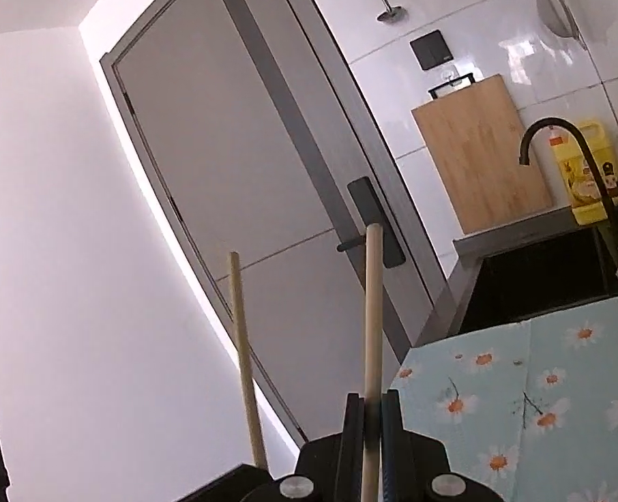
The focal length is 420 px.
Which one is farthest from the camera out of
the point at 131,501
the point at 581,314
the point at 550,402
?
the point at 131,501

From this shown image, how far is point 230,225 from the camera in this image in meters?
1.502

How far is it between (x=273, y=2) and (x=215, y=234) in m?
0.846

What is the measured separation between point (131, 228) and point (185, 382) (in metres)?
0.628

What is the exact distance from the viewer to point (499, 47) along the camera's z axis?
0.876m

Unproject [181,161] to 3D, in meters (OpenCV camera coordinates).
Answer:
(-0.482, -0.340, 1.507)

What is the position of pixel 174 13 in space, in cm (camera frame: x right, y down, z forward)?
(-51.9, -87.7, 131.2)

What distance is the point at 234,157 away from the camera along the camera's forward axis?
55.00 inches

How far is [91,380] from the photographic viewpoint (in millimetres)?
1237

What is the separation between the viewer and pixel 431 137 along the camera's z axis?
1028 mm

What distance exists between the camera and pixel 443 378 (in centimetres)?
56.8

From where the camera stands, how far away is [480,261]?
3.221 ft

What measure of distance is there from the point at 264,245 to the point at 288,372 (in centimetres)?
52.7

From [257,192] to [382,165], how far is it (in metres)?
0.452

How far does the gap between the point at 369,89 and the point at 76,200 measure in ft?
3.567

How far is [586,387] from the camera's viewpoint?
38.0 centimetres

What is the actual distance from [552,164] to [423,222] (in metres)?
0.396

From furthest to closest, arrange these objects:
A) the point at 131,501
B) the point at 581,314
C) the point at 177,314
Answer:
1. the point at 177,314
2. the point at 131,501
3. the point at 581,314

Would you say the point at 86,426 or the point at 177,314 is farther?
the point at 177,314

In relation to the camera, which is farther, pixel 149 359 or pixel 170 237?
pixel 170 237

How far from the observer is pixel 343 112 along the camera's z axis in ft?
3.809

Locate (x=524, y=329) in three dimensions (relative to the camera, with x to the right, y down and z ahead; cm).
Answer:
(33.0, 11.7, 57.6)

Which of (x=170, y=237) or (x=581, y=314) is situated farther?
(x=170, y=237)
